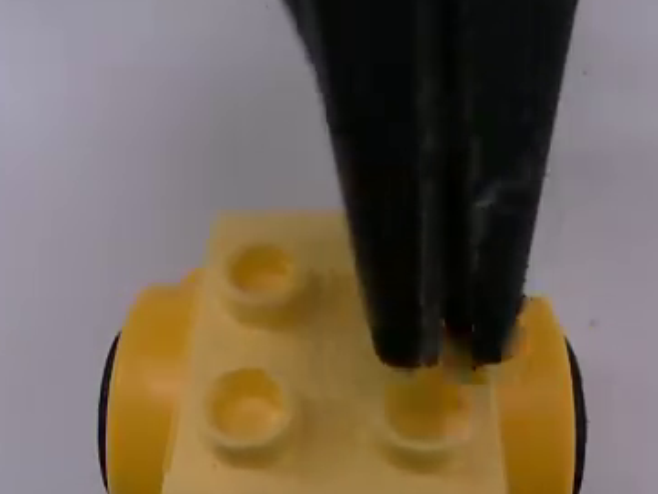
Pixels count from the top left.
[request] Camera-to-spot at pixel column 511, row 392 range (cm)? Tell me briefly.
[reply] Estimated at 8.4 cm.
[request] The spot at pixel column 629, row 416 and the pale brick at column 339, row 474: which one is nearer to the camera? Answer in a sentence.
[reply] The pale brick at column 339, row 474 is closer.
[request] How far does the pale brick at column 339, row 474 sit from the spot at pixel column 13, row 146 (cm)? Tell me briefly.
[reply] Best guess: 12.7 cm.
[request] Tell me: the spot at pixel column 270, row 431 or the spot at pixel column 13, row 146, which is nearer the camera? Tell me briefly.
[reply] The spot at pixel column 270, row 431, it seems.
[request] The spot at pixel column 558, row 236 or the spot at pixel column 212, row 276, farther from camera? Tell me briefly.
[reply] The spot at pixel column 558, row 236, by depth.
